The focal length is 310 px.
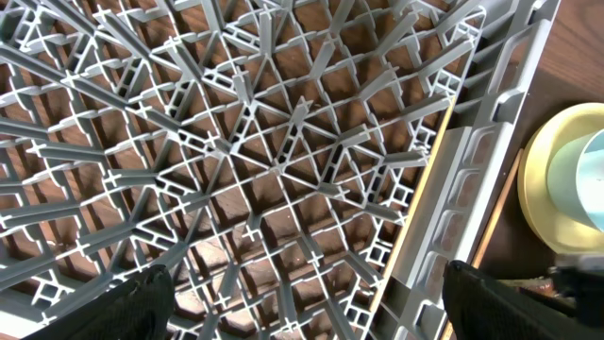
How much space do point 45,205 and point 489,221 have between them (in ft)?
1.408

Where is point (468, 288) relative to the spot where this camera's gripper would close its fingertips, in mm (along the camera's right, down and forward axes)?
(45, -2, -14)

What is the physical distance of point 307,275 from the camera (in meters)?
0.316

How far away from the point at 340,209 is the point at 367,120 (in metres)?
0.099

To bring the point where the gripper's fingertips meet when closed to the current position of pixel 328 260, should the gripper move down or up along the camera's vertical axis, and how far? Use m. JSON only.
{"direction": "down", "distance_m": 0.060}

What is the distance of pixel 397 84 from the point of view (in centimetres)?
32.3

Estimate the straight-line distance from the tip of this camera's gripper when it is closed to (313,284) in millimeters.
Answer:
241

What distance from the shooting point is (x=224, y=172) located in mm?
308

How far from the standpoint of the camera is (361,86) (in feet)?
1.061

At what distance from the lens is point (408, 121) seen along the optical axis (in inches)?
12.62

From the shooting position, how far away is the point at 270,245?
31.8 centimetres

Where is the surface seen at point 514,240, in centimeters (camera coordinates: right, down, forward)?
(24.3, 8.0, 35.0)

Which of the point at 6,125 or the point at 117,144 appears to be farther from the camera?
the point at 117,144

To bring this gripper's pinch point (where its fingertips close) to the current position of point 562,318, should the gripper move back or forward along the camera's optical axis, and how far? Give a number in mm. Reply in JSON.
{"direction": "back", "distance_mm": 35}

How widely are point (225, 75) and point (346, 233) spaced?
0.205 meters

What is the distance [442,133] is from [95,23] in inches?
14.43

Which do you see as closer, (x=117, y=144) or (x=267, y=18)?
(x=267, y=18)

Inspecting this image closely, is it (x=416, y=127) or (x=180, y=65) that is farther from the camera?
(x=416, y=127)

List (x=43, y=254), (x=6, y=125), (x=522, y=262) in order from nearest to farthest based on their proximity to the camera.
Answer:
(x=6, y=125), (x=43, y=254), (x=522, y=262)

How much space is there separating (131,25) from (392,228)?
1.084ft

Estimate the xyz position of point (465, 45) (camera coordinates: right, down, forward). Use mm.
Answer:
(136, -105, 256)

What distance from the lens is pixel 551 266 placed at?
0.355 meters

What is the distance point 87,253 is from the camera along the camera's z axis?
0.770 feet

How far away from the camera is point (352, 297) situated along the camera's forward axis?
12.40 inches

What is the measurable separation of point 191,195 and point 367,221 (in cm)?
18.0

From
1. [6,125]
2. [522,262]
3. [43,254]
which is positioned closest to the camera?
[6,125]

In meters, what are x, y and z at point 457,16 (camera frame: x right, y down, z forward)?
(0.153, -0.154, 0.304)
